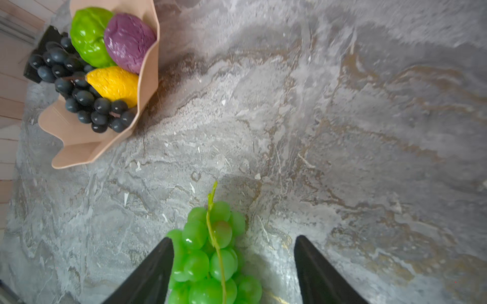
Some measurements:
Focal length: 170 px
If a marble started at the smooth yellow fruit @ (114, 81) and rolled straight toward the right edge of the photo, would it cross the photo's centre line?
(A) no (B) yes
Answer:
B
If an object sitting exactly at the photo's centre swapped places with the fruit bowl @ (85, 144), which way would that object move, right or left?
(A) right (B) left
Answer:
B
